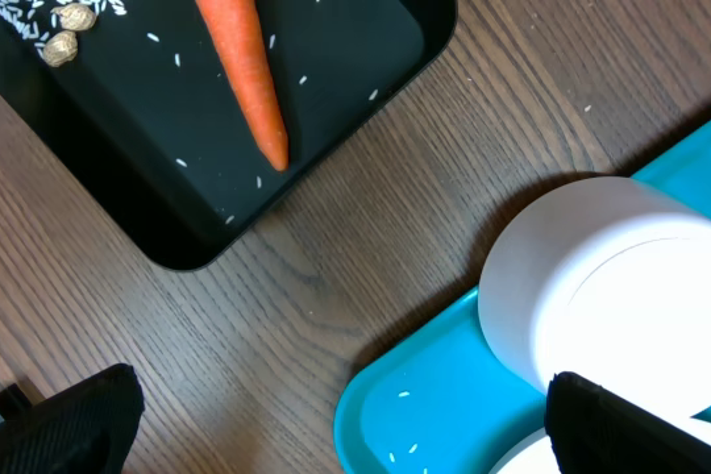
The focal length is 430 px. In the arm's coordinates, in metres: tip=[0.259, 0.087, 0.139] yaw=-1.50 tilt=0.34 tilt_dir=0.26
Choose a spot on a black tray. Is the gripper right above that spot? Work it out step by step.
Black tray: at (128, 112)
Where the gripper would land: (361, 267)
Gap right in the image ~ -0.130 m
Gap up in the image ~ 0.084 m
Image right, in the arm's axes = (cos(yaw), sin(yaw)) = (cos(-1.50), sin(-1.50)) = (0.071, -0.997)
Image up, in the arm's axes = (-sin(yaw), cos(yaw)) = (0.997, 0.071)
Move = gap right * image right + gap up * image up = -0.130 * (0.071, -0.997) + 0.084 * (0.997, 0.071) = (0.075, 0.136) m
Target = tip + move = (0.259, 0.087) + (0.075, 0.136) = (0.334, 0.223) m
Length of the move = sqrt(0.075**2 + 0.136**2) = 0.155 m
Lined up (within 0.02 m)? 0.155 >= 0.02, so no
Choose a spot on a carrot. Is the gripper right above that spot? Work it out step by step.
Carrot: at (252, 79)
Where the gripper would land: (361, 267)
Gap right in the image ~ -0.054 m
Gap up in the image ~ 0.096 m
Image right, in the arm's axes = (cos(yaw), sin(yaw)) = (cos(-1.50), sin(-1.50)) = (0.071, -0.997)
Image up, in the arm's axes = (-sin(yaw), cos(yaw)) = (0.997, 0.071)
Move = gap right * image right + gap up * image up = -0.054 * (0.071, -0.997) + 0.096 * (0.997, 0.071) = (0.092, 0.061) m
Target = tip + move = (0.259, 0.087) + (0.092, 0.061) = (0.351, 0.148) m
Length of the move = sqrt(0.092**2 + 0.061**2) = 0.110 m
Lined up (within 0.02 m)? 0.110 >= 0.02, so no
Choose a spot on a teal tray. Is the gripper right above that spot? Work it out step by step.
Teal tray: at (436, 402)
Where the gripper would land: (361, 267)
Gap right in the image ~ 0.045 m
Gap up in the image ~ -0.077 m
Image right, in the arm's axes = (cos(yaw), sin(yaw)) = (cos(-1.50), sin(-1.50)) = (0.071, -0.997)
Image up, in the arm's axes = (-sin(yaw), cos(yaw)) = (0.997, 0.071)
Move = gap right * image right + gap up * image up = 0.045 * (0.071, -0.997) + (-0.077) * (0.997, 0.071) = (-0.074, -0.050) m
Target = tip + move = (0.259, 0.087) + (-0.074, -0.050) = (0.185, 0.037) m
Length of the move = sqrt((-0.074)**2 + (-0.050)**2) = 0.089 m
Lined up (within 0.02 m)? 0.089 >= 0.02, so no
